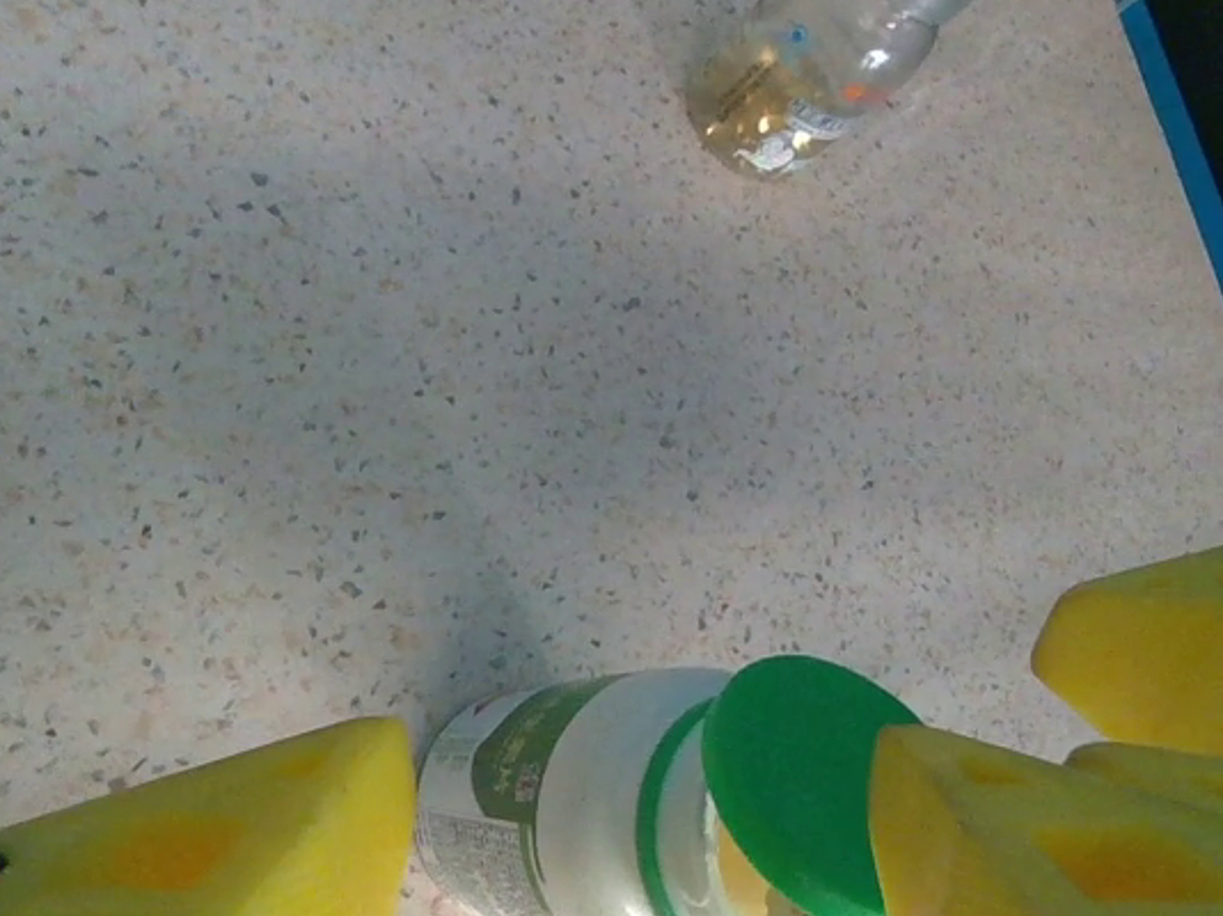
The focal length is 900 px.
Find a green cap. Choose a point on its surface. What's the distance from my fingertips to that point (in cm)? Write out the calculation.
Where the fingertips would meet: pixel (639, 770), depth ≈ 9.3 cm
Green cap: pixel (793, 729), depth ≈ 12.2 cm
Ahead = object depth − fingertip depth = 12.2 − 9.3 = 2.9 cm
Right of the fingertips ≈ 2.1 cm
Down from the fingertips ≈ 0.5 cm
Distance = √(ahead² + right² + down²) = √(2.9² + 2.1² + 0.5²) = 3.6 cm
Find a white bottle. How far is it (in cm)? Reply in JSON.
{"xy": [660, 823], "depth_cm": 12.5}
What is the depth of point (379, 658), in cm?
20.5
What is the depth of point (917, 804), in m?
0.08
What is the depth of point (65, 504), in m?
0.18
